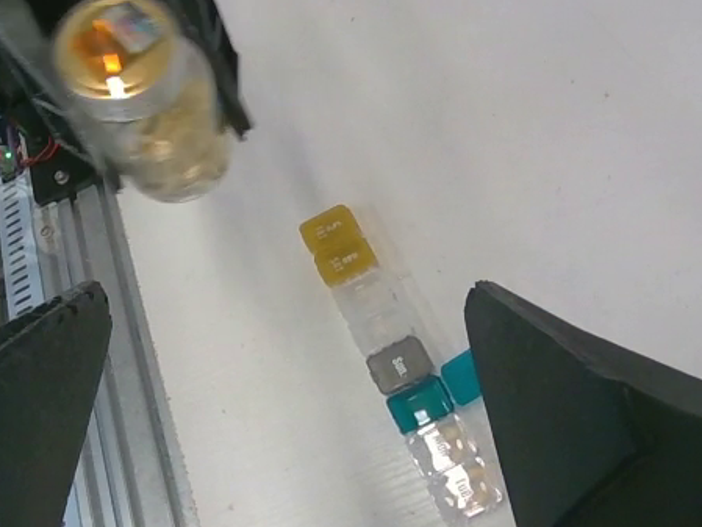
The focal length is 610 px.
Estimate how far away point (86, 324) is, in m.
0.13
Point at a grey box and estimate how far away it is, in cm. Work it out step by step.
Pixel: (397, 366)
Endpoints: (373, 379), (426, 352)
Size in pixels = sqrt((426 - 373)^2 + (379 - 352)^2) = 59 px
Actual size ≈ 4.0 cm
Distance from the camera = focal length * actual size / size in pixels = 610 * 4.0 / 59 = 41.4 cm
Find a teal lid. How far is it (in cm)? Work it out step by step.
Pixel: (426, 402)
Endpoints: (393, 418), (446, 392)
Size in pixels = sqrt((446 - 393)^2 + (418 - 392)^2) = 59 px
Actual size ≈ 3.8 cm
Distance from the camera = focal length * actual size / size in pixels = 610 * 3.8 / 59 = 39.3 cm
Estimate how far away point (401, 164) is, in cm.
49.8
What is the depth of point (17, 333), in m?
0.10
